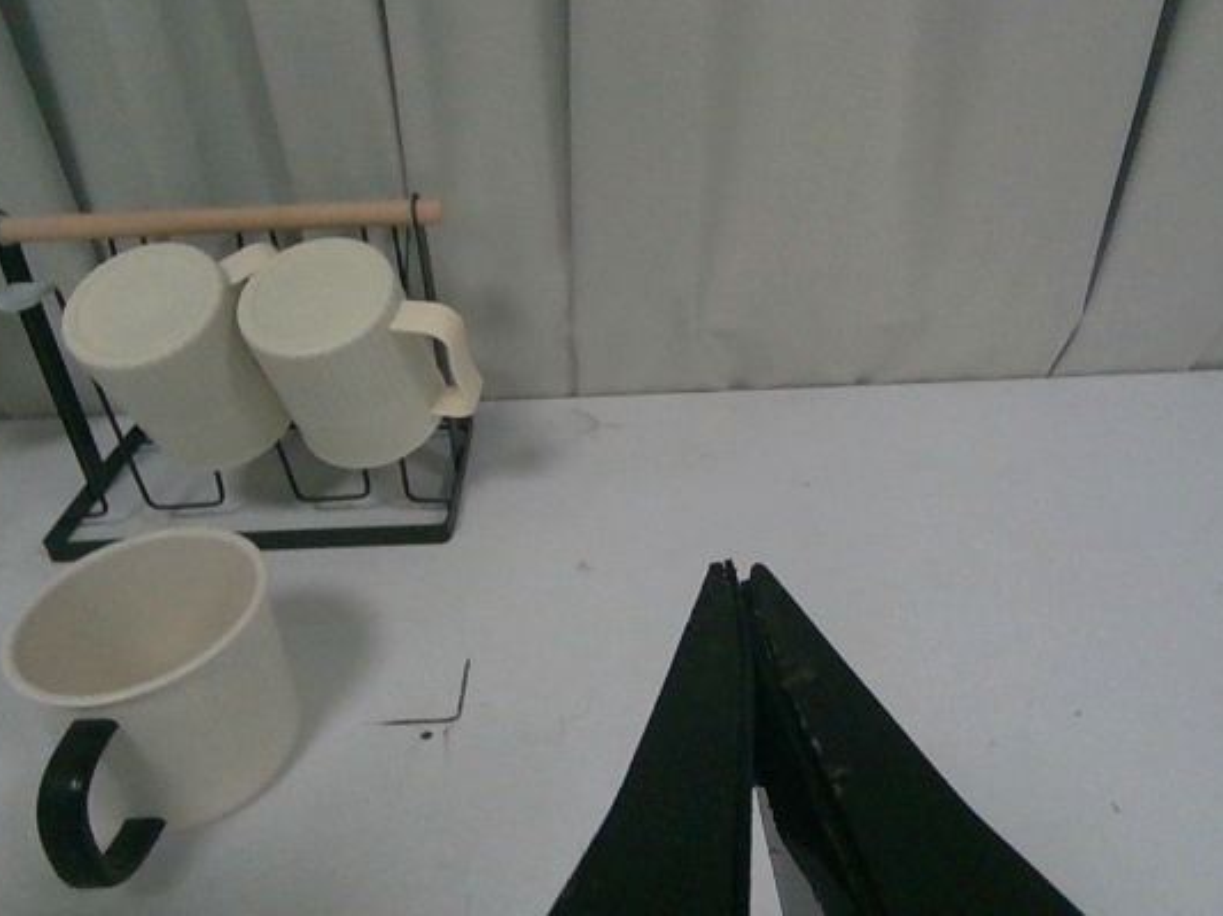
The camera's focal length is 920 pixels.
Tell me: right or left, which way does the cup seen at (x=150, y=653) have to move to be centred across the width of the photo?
right
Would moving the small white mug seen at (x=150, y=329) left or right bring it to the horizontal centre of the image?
right
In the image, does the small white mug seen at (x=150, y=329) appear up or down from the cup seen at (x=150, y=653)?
up
